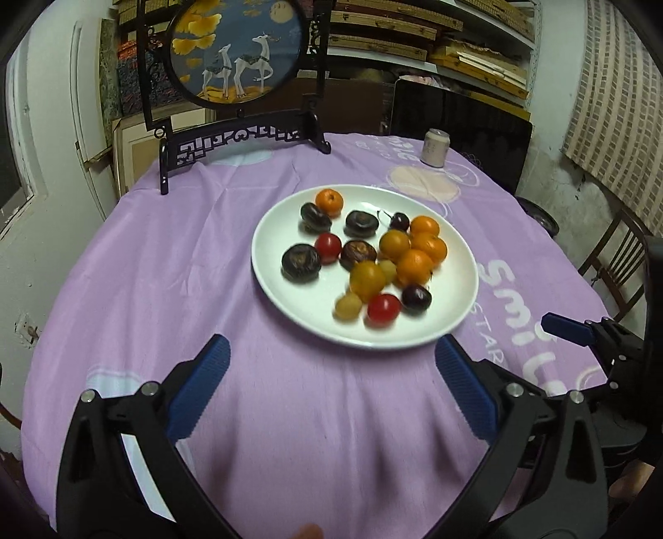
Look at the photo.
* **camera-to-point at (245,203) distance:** 37 centimeters
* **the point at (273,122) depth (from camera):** 51 centimeters
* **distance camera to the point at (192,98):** 36 centimeters
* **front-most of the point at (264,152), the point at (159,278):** The point at (159,278)
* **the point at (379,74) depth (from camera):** 104 centimeters
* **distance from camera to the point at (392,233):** 28 centimeters
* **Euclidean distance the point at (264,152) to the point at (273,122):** 8 centimeters
